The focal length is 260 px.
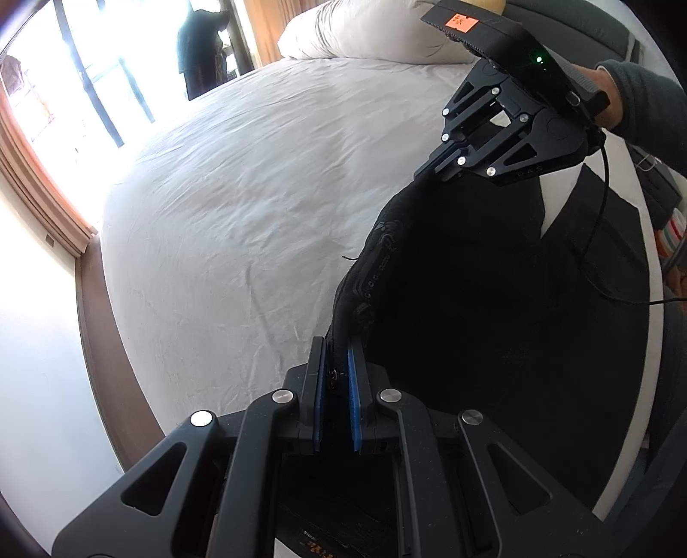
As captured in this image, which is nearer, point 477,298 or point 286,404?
point 286,404

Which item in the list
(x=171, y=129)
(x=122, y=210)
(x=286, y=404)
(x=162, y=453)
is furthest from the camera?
(x=171, y=129)

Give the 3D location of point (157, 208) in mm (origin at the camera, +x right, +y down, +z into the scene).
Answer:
(-291, -115, 348)

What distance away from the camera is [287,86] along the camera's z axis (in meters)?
0.629

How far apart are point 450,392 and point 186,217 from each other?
36.9 cm

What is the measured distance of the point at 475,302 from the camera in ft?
0.695

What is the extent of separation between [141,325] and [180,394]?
103mm

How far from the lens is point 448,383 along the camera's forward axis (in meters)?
0.182

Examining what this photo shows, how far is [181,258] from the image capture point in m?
0.276

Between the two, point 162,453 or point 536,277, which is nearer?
point 162,453

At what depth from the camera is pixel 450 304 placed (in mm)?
214

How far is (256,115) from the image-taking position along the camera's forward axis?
0.506 metres

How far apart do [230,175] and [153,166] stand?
0.955ft

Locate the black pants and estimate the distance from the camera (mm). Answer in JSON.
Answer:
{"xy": [494, 300], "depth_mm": 210}

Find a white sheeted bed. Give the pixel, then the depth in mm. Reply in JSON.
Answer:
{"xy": [257, 192], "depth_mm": 325}

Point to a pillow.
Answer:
[366,30]

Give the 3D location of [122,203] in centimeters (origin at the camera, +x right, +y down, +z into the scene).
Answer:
(-43.8, -15.5, 39.3)

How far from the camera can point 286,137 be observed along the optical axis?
0.410m

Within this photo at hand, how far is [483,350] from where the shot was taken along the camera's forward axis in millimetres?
191

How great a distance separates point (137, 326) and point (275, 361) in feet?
0.571
